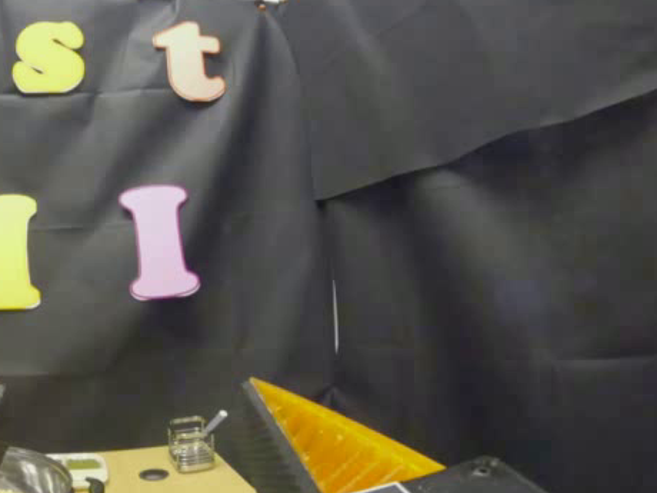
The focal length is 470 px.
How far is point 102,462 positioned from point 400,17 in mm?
1238

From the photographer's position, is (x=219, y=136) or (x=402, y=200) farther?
(x=219, y=136)

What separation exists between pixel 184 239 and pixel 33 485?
2.405 feet

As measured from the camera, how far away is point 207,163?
1128 millimetres

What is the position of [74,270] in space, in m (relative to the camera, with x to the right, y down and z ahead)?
(-0.570, 0.071, 0.926)

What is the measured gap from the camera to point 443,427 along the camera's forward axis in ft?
2.881

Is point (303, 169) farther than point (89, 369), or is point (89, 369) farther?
point (303, 169)

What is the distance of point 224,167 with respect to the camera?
1154mm

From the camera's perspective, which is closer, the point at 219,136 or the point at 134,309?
the point at 134,309

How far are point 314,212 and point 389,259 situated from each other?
0.963 ft

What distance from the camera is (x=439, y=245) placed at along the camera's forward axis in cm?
92.6

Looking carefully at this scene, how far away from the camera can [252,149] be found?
1.215 m

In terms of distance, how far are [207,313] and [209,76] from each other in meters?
0.757

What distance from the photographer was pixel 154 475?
0.709 m

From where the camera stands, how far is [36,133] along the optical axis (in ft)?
3.056

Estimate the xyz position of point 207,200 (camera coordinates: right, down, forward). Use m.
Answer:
(-0.299, -0.129, 1.107)

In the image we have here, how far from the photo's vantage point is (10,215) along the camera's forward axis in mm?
867

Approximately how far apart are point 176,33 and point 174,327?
0.971 metres

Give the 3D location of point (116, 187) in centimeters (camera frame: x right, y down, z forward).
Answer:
(-51.0, -16.2, 101.5)

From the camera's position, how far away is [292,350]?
45.46 inches

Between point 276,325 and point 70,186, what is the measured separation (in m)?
0.648
